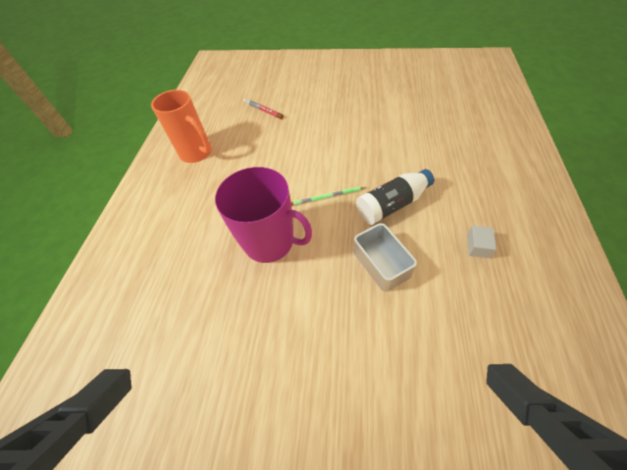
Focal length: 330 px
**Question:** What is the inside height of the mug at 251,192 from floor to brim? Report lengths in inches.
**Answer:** 4.5

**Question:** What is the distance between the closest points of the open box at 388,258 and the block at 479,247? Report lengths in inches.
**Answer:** 3.6

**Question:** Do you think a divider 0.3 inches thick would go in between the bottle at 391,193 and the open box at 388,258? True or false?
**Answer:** true

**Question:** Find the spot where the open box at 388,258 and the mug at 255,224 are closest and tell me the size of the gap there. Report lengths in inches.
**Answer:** 2.5

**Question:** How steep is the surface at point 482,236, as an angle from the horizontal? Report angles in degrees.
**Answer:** 0

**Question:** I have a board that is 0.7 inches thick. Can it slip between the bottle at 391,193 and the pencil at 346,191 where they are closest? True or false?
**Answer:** true

